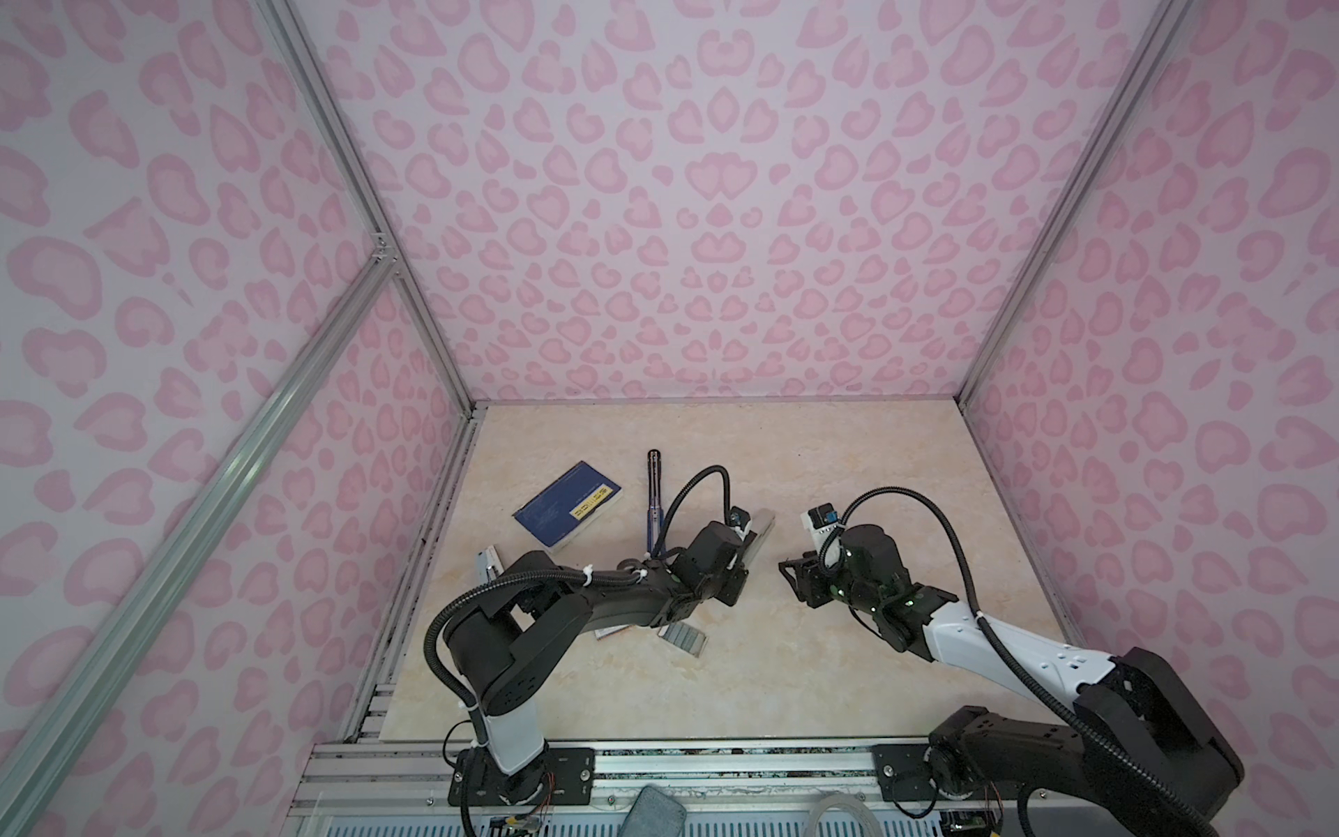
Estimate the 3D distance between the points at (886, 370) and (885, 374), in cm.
1.0
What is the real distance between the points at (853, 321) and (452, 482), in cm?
91.7
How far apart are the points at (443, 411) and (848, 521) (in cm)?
91.1
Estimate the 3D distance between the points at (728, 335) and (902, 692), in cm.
74.1
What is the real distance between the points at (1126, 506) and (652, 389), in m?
0.919
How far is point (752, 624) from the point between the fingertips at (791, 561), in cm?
13.0
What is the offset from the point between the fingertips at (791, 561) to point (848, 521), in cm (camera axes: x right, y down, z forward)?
6.0, -8.4, -11.5
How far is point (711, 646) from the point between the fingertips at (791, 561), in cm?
19.4
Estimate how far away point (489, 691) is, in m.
0.454
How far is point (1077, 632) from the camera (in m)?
0.933
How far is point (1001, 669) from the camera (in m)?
0.531
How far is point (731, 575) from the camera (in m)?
0.823
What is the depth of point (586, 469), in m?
1.096
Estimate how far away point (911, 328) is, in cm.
112.4
